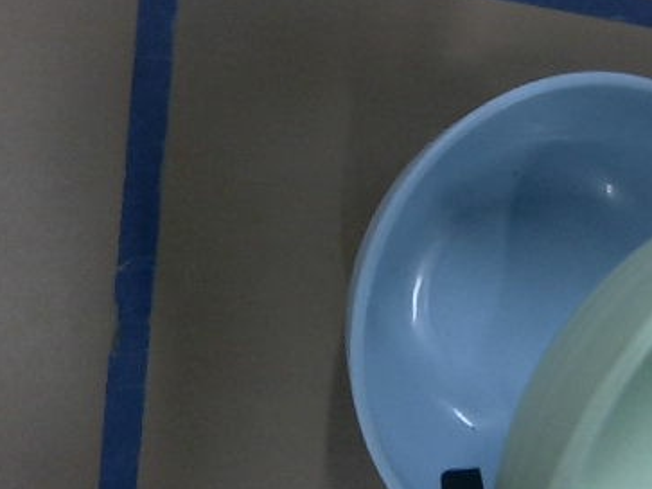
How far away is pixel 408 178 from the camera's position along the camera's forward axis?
0.194 meters

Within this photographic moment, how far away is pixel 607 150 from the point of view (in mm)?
236

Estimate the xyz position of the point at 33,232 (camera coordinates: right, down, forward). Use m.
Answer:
(-0.077, -0.003, 0.231)

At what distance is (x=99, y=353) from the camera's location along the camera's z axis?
0.784 feet

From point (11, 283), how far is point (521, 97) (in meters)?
0.141

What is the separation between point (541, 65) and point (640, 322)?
16.6 cm

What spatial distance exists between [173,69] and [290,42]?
3.3cm

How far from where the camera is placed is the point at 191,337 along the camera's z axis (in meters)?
0.244

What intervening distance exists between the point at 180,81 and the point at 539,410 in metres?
0.145

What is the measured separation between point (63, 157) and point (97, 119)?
0.013m

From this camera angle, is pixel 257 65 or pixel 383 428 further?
pixel 257 65

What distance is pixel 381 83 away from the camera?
0.248m

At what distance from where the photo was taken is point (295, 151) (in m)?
0.244

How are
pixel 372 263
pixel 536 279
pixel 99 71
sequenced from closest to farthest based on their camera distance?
pixel 372 263, pixel 99 71, pixel 536 279

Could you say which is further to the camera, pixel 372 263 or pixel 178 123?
pixel 178 123

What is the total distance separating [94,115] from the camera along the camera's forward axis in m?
0.231

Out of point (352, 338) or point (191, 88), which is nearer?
point (352, 338)

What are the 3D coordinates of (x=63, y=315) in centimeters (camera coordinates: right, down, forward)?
(-7.0, 1.9, 23.6)

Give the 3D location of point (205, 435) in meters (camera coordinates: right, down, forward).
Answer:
(-0.034, 0.055, 0.249)

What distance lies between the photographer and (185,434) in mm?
247

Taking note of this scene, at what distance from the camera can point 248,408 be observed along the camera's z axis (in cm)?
25.1

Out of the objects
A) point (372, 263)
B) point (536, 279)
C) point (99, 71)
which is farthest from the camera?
point (536, 279)

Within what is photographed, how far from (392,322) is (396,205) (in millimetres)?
54
